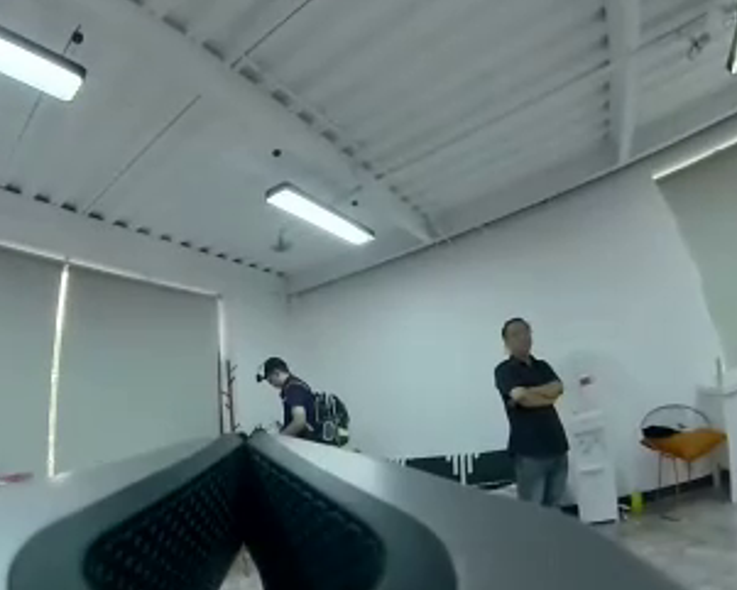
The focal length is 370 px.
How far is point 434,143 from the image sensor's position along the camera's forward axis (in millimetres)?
2533

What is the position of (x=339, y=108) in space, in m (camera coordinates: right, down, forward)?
(-0.129, -1.074, 2.001)

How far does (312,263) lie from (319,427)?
2069 mm

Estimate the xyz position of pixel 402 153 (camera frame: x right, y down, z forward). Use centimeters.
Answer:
(27.2, -99.1, 256.0)

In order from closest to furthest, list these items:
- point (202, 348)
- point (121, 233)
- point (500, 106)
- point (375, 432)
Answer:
point (500, 106), point (121, 233), point (202, 348), point (375, 432)

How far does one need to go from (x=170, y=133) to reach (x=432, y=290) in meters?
2.804

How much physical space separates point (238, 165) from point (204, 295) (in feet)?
5.641

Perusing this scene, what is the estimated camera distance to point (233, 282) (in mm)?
3781

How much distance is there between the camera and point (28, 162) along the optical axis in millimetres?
1600

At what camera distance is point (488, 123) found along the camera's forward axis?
2.434m

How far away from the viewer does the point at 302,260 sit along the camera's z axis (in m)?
4.128

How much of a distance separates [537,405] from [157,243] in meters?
3.234

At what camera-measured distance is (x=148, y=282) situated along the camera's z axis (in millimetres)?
2941

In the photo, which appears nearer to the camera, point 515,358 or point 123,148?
point 123,148

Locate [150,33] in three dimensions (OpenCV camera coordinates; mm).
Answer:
(-828, -1081, 1103)

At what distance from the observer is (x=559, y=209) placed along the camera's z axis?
10.884 ft

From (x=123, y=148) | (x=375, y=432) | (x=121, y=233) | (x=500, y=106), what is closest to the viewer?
(x=123, y=148)

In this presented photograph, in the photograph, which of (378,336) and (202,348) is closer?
(202,348)

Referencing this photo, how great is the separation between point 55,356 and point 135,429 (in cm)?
95.0

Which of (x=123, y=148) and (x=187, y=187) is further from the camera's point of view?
(x=187, y=187)

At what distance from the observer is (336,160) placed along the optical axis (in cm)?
227.7

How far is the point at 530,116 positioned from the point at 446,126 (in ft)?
2.081

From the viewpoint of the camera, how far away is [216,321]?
11.838 feet
